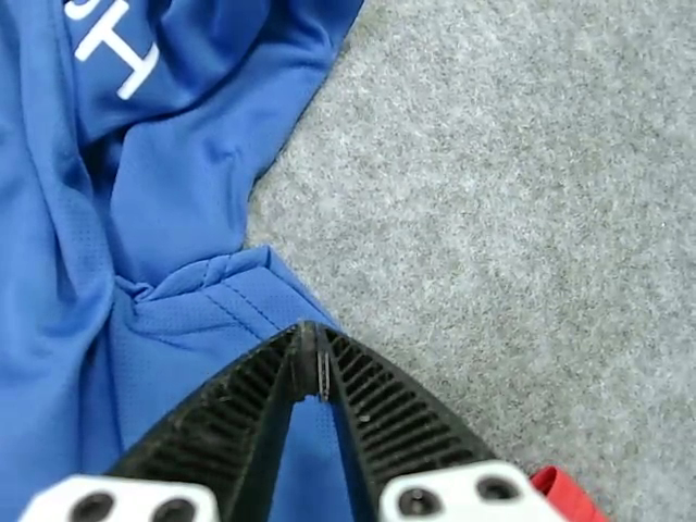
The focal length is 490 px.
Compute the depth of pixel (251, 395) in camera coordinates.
104 mm.
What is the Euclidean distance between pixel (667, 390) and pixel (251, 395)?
160 mm.
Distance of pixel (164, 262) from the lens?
147 mm.
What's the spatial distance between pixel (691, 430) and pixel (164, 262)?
190 mm.
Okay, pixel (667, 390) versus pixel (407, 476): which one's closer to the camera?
Pixel (407, 476).
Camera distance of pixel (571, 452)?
172 mm.
